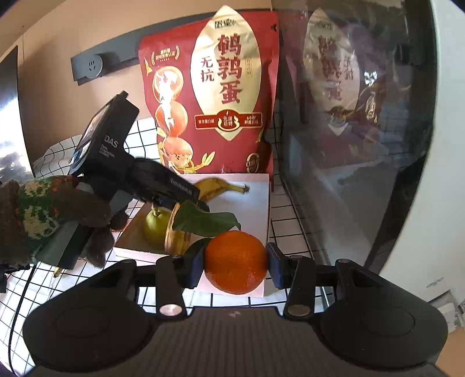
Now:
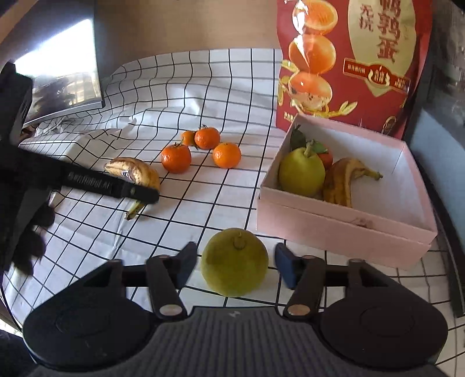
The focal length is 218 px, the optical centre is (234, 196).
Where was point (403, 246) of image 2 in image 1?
hidden
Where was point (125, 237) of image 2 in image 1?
[54, 289]
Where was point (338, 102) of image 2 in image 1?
[199, 156]
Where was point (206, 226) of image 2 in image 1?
hidden
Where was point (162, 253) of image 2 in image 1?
hidden
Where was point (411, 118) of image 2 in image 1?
[285, 145]
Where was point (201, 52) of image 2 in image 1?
hidden
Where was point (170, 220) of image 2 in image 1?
[79, 276]
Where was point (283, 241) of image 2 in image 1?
hidden
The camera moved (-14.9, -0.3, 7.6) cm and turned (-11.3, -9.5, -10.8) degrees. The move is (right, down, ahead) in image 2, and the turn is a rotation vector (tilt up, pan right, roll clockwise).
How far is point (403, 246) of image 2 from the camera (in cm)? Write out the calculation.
In image 1: hidden, so can't triangulate
Depth by eye ≈ 17.0 cm
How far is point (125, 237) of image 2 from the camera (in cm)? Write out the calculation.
In image 1: (54, 289)
Lens distortion: too large to triangulate
Depth by eye ≈ 24.9 cm
